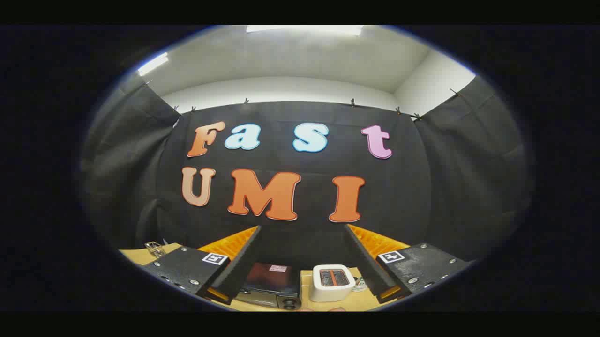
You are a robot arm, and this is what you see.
### Answer this for the image: point [408, 141] closer to the camera than point [235, 205]? Yes or no?
no

### What's the distance from my viewpoint to point [189, 245], in cm?
It's 63 centimeters away.

### What's the distance from my viewpoint to point [322, 162], in cm?
About 75 centimeters.

### Calculate the distance from point [302, 239] to point [382, 194]. Use cm.
My estimate is 47 centimeters.

### how far away is point [302, 239] from the camera in this shot
Use cm.
Estimated at 65 centimeters.

### From this vantage point, how far off is point [233, 196], in cm?
Maybe 72 centimeters.

### Distance of point [189, 245] relative to point [322, 162], in cm?
They're about 97 centimeters apart.

